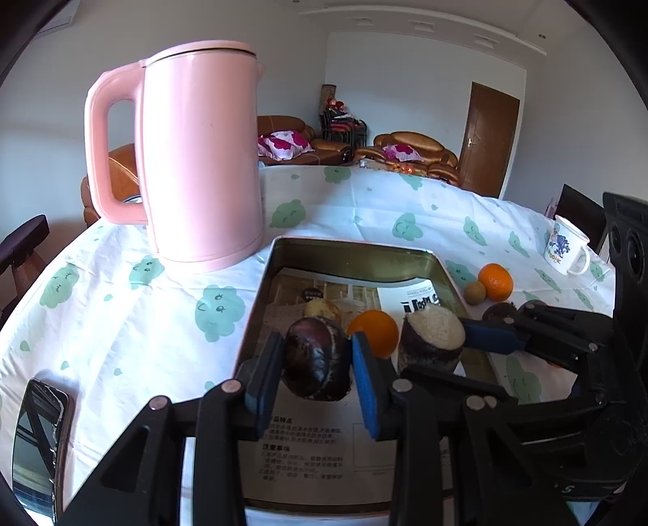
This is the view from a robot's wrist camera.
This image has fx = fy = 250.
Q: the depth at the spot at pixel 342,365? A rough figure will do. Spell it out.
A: Eleven centimetres
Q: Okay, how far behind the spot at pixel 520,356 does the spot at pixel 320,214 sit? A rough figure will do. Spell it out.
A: Seventeen centimetres
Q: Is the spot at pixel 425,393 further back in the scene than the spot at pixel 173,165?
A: No
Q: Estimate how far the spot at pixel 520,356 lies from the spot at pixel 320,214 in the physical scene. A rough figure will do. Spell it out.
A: Thirty-one centimetres
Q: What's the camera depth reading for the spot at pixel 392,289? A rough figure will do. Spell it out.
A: Twenty-three centimetres
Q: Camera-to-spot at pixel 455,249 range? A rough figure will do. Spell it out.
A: Thirty-two centimetres
